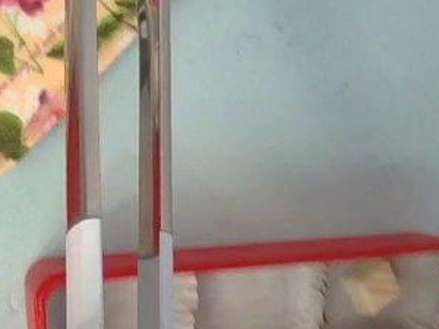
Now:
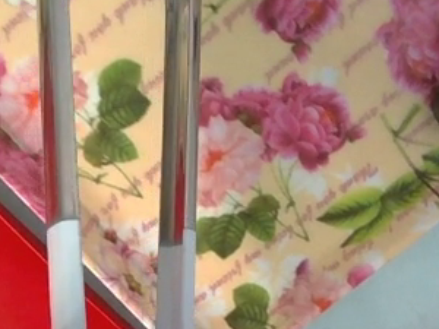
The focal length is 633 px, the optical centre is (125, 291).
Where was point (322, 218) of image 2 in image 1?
[49, 54]
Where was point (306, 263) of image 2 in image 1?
[45, 92]
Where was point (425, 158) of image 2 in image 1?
[117, 4]
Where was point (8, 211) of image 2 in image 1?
out of view
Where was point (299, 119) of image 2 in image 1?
out of view
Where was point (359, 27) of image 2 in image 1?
out of view
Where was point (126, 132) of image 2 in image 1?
out of view
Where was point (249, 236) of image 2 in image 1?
out of view
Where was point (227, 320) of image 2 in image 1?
out of view
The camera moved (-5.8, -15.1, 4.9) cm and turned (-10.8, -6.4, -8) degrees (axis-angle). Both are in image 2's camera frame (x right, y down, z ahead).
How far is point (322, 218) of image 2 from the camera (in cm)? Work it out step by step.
Same point in image 1: (49, 54)
Lens distortion: small
Corrected for the turn = (49, 54) rotated by (10.8, 6.4, 8) degrees = (162, -97)
Parallax in y = -97 - 218 = -315 px
Pixels from centre = -97 - 291 = -388 px
Depth = (focal length * move down - pixels from centre * move ahead) / parallax = (633 * (-15.1) - (-388) * 4.9) / (-315) = (-9558.3 - (-1901.2)) / (-315) = -7657.1 / (-315) = 24.3 cm
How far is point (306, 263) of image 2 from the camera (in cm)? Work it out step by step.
Same point in image 1: (45, 92)
Lens distortion: small
Corrected for the turn = (45, 92) rotated by (10.8, 6.4, 8) degrees = (152, -52)
Parallax in y = -52 - 263 = -315 px
Pixels from centre = -52 - 291 = -343 px
Depth = (focal length * move down - pixels from centre * move ahead) / parallax = (633 * (-15.1) - (-343) * 4.9) / (-315) = (-9558.3 - (-1680.7)) / (-315) = -7877.6 / (-315) = 25.0 cm
